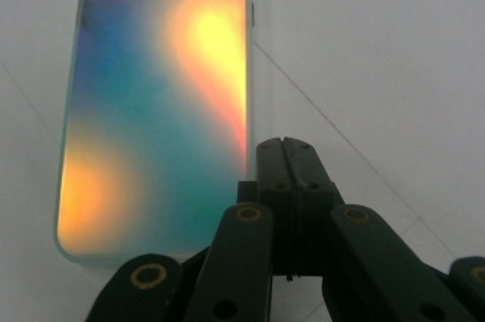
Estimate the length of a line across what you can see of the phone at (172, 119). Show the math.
Real size ~ 7.6 cm
Endpoints: (65, 118), (246, 120)
Apparent size = sqrt((246 - 65)**2 + (120 - 118)**2) = 181 px
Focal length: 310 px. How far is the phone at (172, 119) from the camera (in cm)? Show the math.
Depth = focal length * real size / apparent size = 310 * 7.6 / 181 = 13.0 cm
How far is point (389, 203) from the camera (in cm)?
11.7
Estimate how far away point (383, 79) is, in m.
0.13
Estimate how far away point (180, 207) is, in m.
0.12
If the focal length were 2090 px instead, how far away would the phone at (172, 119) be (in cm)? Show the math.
Depth = focal length * real size / apparent size = 2090 * 7.6 / 181 = 87.8 cm
